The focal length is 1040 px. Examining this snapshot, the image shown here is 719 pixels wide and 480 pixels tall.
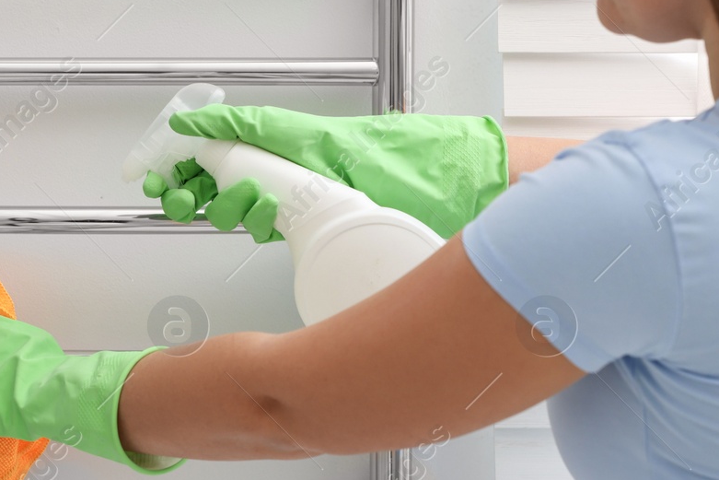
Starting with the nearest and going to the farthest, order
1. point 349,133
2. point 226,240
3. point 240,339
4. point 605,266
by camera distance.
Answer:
point 605,266 < point 240,339 < point 349,133 < point 226,240

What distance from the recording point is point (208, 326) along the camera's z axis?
39.5 inches

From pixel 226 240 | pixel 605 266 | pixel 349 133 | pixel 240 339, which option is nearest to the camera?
pixel 605 266

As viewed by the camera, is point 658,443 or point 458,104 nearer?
point 658,443

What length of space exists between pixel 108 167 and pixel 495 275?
58cm

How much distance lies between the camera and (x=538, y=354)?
0.52 metres

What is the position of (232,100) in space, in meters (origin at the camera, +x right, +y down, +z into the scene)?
(-0.12, -0.13, 0.98)

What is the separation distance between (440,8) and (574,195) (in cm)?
52

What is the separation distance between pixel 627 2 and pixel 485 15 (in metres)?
0.40

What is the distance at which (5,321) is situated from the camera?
87 cm

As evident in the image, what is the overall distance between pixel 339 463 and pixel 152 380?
41 centimetres

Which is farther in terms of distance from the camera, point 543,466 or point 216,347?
point 543,466

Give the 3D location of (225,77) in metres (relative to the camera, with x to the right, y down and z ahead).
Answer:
(-0.12, -0.15, 0.94)

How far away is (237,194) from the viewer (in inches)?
30.7

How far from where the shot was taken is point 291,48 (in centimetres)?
97

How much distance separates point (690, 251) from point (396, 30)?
486 millimetres

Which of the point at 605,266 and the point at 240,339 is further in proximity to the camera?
the point at 240,339

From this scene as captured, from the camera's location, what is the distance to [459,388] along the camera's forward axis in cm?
54

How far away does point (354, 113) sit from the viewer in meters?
0.97

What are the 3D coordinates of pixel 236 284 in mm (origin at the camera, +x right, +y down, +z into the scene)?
(-117, 41, 1001)

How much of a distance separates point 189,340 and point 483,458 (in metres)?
0.31

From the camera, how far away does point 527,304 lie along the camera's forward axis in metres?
0.51

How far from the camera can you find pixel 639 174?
499 millimetres
